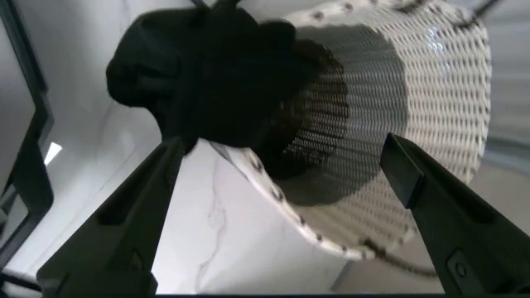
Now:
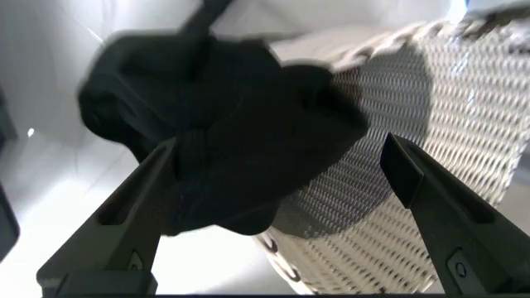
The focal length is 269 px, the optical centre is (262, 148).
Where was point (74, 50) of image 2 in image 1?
[97, 58]
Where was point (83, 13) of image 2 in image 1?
[104, 28]
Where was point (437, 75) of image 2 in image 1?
[406, 61]
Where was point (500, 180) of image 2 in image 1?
[475, 150]
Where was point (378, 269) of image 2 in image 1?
[364, 227]
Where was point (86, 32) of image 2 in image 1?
[107, 43]
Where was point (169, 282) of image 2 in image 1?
[179, 279]
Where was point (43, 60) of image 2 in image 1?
[71, 67]
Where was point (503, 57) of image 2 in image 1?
[451, 36]
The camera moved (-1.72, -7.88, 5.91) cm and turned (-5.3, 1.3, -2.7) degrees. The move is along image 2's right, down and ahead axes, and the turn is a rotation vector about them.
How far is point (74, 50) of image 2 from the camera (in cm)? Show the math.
Same point in image 1: (97, 58)
Lens distortion: small
Corrected for the turn = (97, 58) rotated by (5.3, -1.3, 2.7) degrees = (87, 19)
Disparity in y = 19 - 50 = -31 px
Pixels from centre = 19 - 148 = -129 px
Depth = (focal length * move down - pixels from centre * move ahead) / disparity = (269 * (-7.88) - (-129) * 5.91) / (-31) = (-2119.72 - (-762.39)) / (-31) = -1357.33 / (-31) = 43.8 cm
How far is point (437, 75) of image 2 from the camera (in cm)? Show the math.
Same point in image 1: (406, 61)
Lens distortion: small
Corrected for the turn = (406, 61) rotated by (5.3, -1.3, 2.7) degrees = (408, 41)
Disparity in y = 41 - 75 = -34 px
Pixels from centre = 41 - 148 = -107 px
Depth = (focal length * move down - pixels from centre * move ahead) / disparity = (269 * (-7.88) - (-107) * 5.91) / (-34) = (-2119.72 - (-632.37)) / (-34) = -1487.35 / (-34) = 43.7 cm
